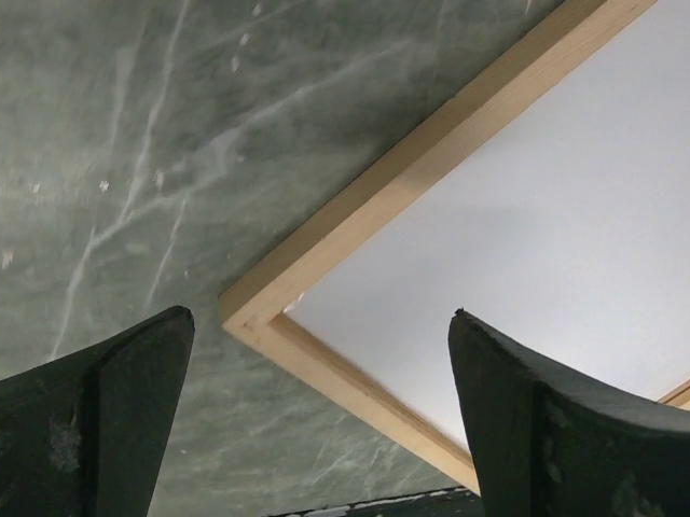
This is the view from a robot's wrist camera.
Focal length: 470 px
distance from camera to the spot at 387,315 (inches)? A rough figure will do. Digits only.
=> 10
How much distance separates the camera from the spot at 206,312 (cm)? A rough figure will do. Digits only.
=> 22
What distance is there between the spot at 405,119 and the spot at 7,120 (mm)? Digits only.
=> 146
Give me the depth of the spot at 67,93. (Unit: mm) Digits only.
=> 155
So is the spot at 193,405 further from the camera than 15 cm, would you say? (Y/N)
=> Y
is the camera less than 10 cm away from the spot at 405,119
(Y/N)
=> N
